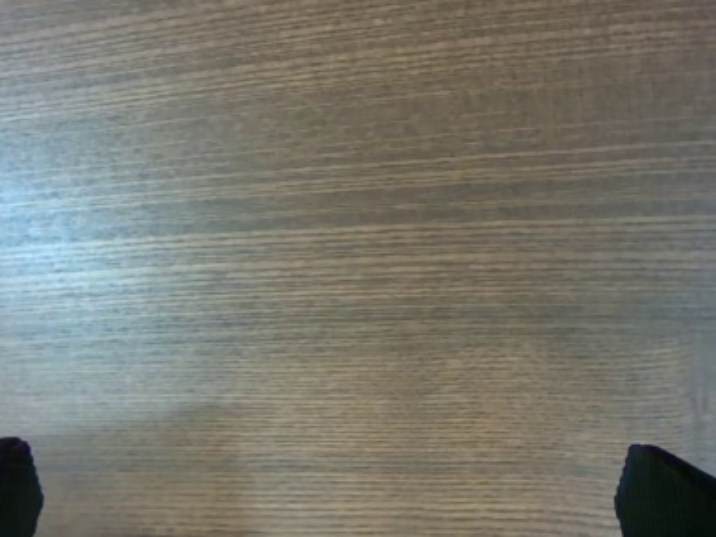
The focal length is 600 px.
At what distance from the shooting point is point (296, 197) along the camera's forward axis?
0.240 m

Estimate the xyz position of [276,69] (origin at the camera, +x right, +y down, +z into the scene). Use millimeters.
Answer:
(-33, -80, 237)

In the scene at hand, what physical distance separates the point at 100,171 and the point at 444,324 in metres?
0.156

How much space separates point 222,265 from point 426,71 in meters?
0.112

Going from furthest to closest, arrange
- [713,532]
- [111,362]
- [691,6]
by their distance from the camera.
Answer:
1. [111,362]
2. [691,6]
3. [713,532]

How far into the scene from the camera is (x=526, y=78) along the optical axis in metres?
0.228

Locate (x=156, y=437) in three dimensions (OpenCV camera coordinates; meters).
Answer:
(-0.086, 0.072, 0.253)

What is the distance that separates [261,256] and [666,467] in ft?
0.592

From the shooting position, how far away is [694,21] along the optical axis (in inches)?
8.70

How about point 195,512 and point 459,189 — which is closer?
point 459,189

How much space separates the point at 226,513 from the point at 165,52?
0.194 m

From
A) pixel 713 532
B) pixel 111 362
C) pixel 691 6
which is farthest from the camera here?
pixel 111 362

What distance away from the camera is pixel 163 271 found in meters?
0.248

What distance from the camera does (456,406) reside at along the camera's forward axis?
0.240 metres

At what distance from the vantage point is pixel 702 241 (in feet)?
0.743

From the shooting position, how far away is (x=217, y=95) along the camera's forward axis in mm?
240

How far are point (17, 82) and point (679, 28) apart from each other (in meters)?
0.266

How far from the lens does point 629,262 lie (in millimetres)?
229

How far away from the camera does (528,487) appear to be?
0.785ft

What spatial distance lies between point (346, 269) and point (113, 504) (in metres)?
0.145

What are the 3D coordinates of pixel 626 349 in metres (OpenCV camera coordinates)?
(0.101, 0.030, 0.232)

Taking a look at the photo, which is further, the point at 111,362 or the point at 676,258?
the point at 111,362
